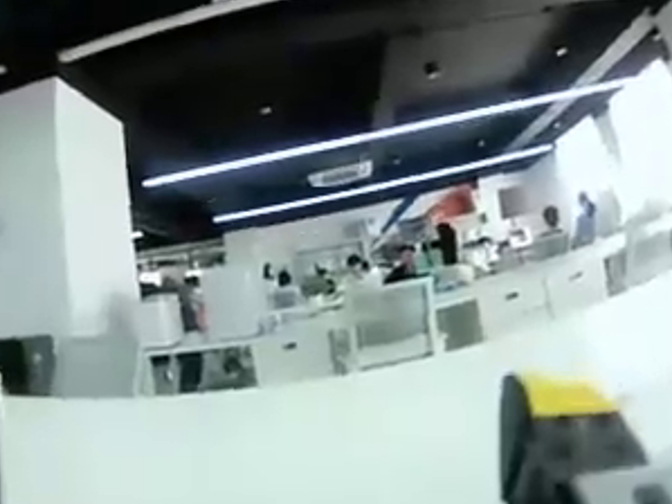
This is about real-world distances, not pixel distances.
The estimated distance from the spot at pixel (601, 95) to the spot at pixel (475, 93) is 2.17 m.
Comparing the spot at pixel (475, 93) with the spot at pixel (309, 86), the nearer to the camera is the spot at pixel (309, 86).
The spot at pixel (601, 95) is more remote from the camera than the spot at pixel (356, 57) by 1.67 m.
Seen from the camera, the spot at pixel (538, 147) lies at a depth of 5.59 m.
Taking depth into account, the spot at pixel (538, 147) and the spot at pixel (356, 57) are 3.09 m apart.
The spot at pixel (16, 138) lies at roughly 2.54 m from the camera.
